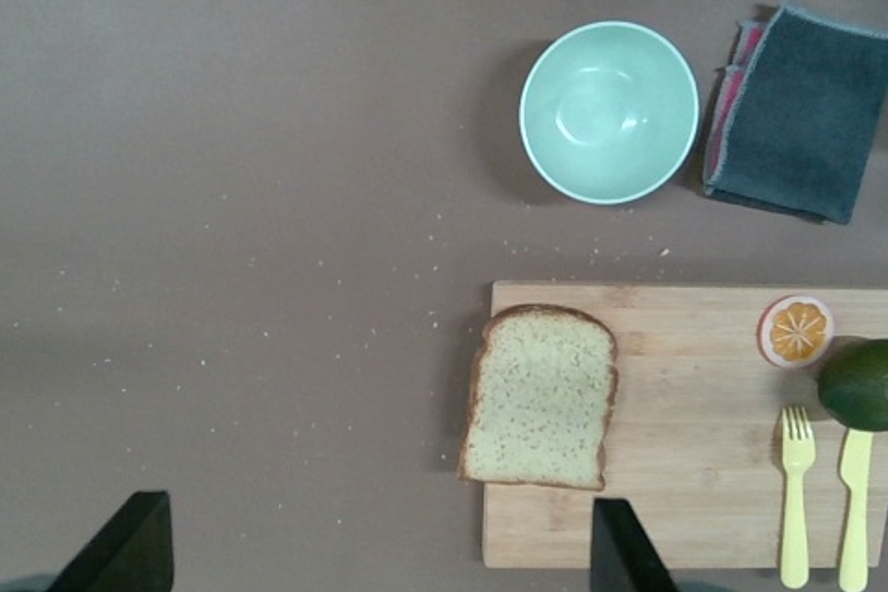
Query: How far apart, point to point, are the cutting board at (695, 421) and the blue bowl at (608, 98)?
A) 26.1 cm
B) 13.9 cm
Result: A) 26.1 cm
Query: Not the length, the width: how wide is the blue bowl at (608, 98)?
A) 1.7 cm
B) 11.7 cm
C) 6.1 cm
D) 3.2 cm
Result: B) 11.7 cm
